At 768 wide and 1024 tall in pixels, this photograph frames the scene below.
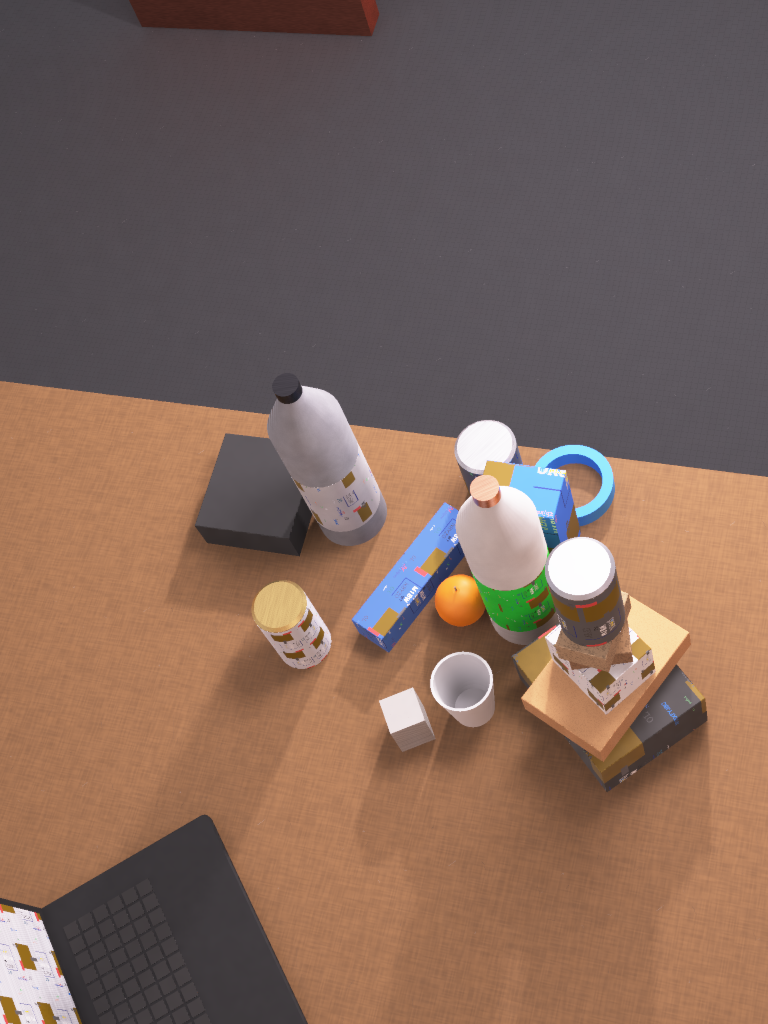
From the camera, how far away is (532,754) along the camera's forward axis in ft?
5.695

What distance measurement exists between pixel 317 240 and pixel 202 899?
1.873 metres

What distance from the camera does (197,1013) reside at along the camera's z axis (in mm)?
1671

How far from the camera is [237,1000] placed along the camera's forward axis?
5.477ft

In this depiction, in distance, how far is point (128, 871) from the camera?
176.6 centimetres

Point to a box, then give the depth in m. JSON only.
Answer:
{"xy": [411, 581], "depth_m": 1.823}

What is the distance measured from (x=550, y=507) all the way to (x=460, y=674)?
0.728ft

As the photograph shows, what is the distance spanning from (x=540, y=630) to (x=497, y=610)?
75 mm

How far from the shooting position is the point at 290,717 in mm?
1823

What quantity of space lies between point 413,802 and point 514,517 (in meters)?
0.376

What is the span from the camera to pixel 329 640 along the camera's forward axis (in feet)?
6.047

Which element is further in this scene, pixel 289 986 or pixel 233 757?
pixel 233 757

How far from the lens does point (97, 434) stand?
6.815 ft

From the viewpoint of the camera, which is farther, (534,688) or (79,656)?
(79,656)

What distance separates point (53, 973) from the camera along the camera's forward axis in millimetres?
1700

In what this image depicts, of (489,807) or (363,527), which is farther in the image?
(363,527)

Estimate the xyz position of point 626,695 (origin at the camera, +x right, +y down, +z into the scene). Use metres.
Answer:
(0.257, 0.195, 1.625)

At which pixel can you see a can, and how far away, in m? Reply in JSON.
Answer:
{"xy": [585, 591], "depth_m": 1.423}

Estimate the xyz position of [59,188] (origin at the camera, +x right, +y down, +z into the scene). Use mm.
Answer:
(-749, -747, 3538)
